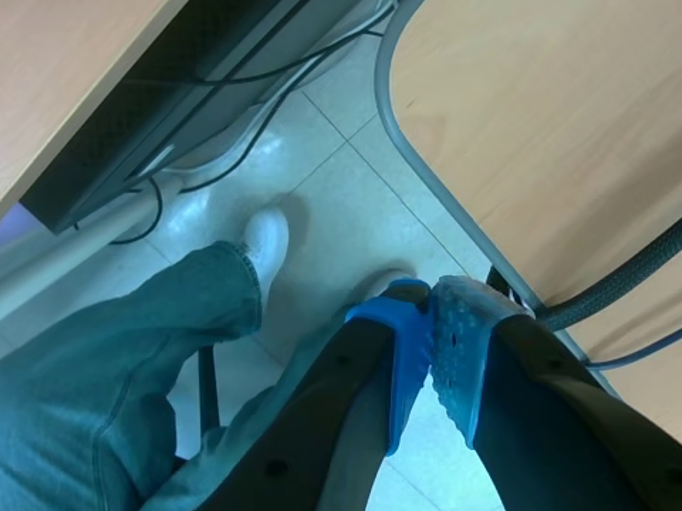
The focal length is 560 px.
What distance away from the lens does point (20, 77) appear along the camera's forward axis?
32.8 centimetres

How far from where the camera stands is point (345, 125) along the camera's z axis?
98.4 cm

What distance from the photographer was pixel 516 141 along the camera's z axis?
290mm

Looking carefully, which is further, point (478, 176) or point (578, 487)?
point (478, 176)

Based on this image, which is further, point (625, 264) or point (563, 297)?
point (563, 297)

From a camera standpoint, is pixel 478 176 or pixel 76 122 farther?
pixel 76 122

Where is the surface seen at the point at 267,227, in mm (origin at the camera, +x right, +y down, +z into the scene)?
(-125, -47, 982)

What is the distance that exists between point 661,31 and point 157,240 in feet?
3.240

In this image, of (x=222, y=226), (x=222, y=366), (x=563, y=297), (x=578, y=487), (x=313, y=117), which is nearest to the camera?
(x=578, y=487)

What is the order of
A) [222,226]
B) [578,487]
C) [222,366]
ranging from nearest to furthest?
[578,487] < [222,226] < [222,366]

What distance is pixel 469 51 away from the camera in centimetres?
27.7

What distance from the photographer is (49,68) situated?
1.065ft

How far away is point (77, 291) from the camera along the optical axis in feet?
3.839

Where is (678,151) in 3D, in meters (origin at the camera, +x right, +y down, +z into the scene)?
(0.176, -0.055, 0.280)

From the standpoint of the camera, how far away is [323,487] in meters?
0.064

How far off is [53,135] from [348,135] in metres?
0.690

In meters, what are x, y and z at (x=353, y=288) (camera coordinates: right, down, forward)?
(0.025, 0.066, 1.091)

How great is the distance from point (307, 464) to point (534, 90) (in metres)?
0.260

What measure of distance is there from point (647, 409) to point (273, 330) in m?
0.878

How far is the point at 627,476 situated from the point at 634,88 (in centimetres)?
26.4

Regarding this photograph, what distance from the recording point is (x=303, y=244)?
1071 mm

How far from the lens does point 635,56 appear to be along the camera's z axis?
26.8 centimetres

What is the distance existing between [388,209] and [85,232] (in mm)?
502
